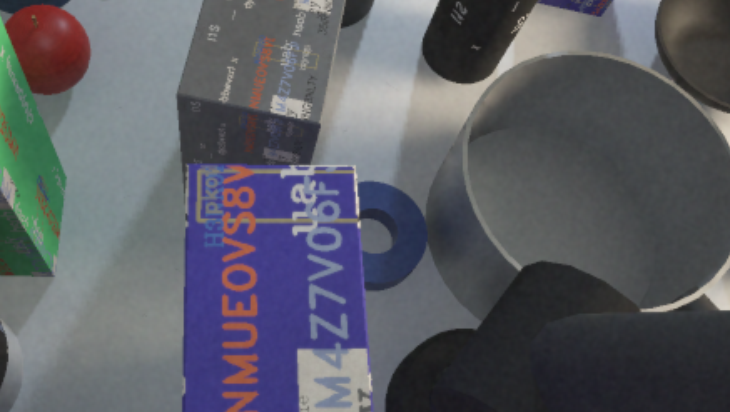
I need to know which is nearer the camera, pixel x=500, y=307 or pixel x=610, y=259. pixel x=500, y=307
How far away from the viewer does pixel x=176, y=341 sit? ~0.485 metres
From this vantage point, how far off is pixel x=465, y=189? ~0.457 metres
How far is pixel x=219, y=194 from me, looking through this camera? ~0.227 metres
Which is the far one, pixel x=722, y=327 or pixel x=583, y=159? pixel x=583, y=159
